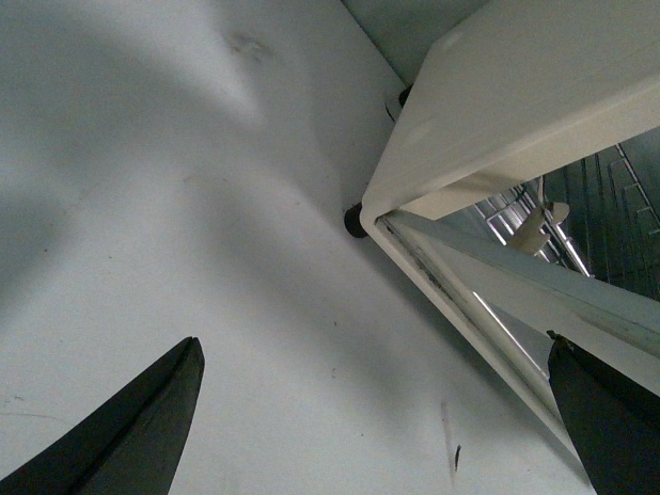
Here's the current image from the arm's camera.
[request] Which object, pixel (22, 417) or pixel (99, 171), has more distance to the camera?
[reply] Pixel (99, 171) is the farther one.
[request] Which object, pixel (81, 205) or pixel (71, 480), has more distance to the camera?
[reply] Pixel (81, 205) is the farther one.
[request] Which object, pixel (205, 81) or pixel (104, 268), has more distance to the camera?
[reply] Pixel (205, 81) is the farther one.
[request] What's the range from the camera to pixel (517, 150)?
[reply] Roughly 5.3 inches from the viewpoint.
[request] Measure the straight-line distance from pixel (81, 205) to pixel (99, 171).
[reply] I'd say 0.6 inches.
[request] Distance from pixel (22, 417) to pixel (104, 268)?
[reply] About 1.8 inches.
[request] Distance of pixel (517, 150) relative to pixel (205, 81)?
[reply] I get 5.4 inches.
